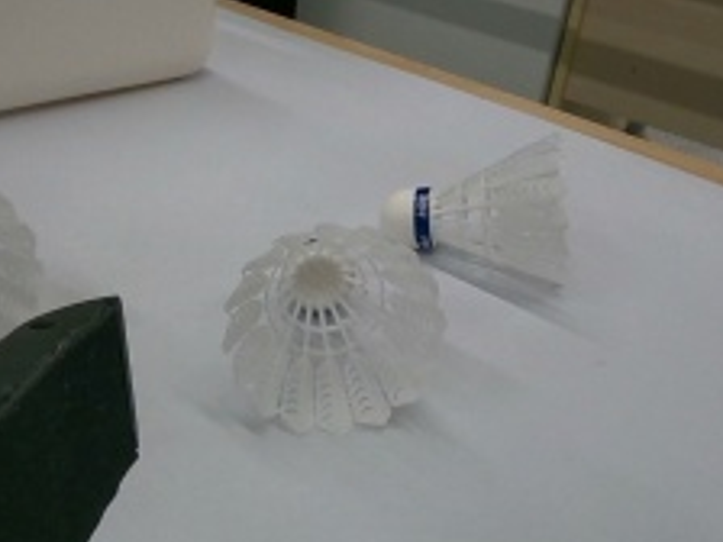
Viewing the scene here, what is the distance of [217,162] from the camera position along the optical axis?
0.364 meters

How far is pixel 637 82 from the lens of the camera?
1.442 metres

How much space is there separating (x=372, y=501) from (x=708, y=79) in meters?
1.413

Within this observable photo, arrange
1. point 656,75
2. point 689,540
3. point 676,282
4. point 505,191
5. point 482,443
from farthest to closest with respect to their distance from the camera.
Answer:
point 656,75 → point 676,282 → point 505,191 → point 482,443 → point 689,540

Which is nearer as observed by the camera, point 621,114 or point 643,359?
point 643,359

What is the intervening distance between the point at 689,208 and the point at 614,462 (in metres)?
0.218

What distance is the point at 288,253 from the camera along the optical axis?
208 millimetres

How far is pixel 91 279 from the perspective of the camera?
0.875 ft

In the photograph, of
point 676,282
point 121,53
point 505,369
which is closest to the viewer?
point 505,369

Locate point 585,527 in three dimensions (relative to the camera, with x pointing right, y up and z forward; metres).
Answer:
(0.062, -0.071, 0.190)

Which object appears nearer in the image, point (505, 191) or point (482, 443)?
point (482, 443)

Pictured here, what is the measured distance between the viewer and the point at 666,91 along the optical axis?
141.2 cm

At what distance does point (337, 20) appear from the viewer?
1828 millimetres

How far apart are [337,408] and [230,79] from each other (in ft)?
1.040

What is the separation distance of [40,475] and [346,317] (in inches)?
5.86

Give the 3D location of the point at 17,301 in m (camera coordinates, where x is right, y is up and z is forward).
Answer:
(-0.105, -0.009, 0.217)

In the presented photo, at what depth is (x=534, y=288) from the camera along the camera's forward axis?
294 millimetres

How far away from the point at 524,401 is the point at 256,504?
0.315 ft

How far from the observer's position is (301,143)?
1.302 ft

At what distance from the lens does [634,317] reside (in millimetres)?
282

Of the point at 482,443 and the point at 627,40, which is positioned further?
the point at 627,40

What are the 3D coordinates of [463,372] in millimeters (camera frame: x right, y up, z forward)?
(36, -35, 242)

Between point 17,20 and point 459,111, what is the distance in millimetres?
265
